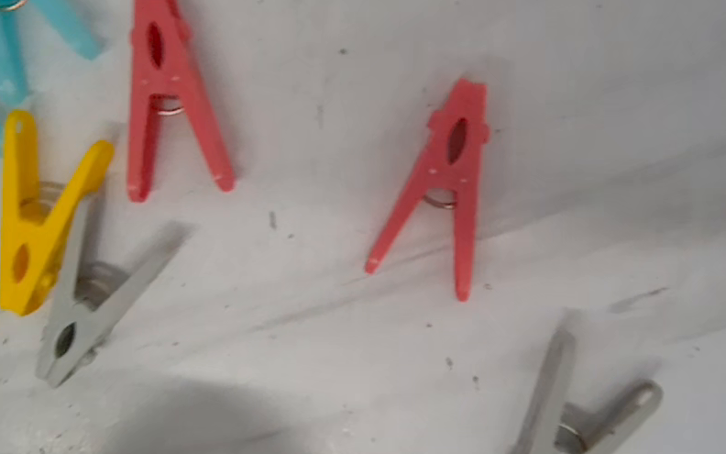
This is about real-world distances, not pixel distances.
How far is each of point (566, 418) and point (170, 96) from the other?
0.474 feet

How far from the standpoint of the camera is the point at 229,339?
0.607 ft

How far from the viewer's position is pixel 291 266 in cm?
18.2

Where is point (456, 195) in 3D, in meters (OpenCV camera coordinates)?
(0.025, -0.008, 0.170)

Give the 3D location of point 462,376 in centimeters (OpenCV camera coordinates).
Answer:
(2.9, 4.1, 18.4)

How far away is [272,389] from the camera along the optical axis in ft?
0.611

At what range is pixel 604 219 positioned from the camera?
178 millimetres

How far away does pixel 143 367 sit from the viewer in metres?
0.187

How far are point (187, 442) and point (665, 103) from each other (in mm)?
167

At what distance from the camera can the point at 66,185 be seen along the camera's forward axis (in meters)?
0.181

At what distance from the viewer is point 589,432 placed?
184 mm

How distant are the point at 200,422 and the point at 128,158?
7.8cm

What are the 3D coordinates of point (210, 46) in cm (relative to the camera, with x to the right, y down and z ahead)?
(-4.5, -4.8, 17.6)

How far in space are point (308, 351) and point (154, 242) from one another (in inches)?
2.20

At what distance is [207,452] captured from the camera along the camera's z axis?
18.9 centimetres

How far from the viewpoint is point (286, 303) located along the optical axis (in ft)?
0.601

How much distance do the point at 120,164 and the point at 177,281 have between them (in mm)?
37

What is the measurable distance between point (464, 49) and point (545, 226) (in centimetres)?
5.1
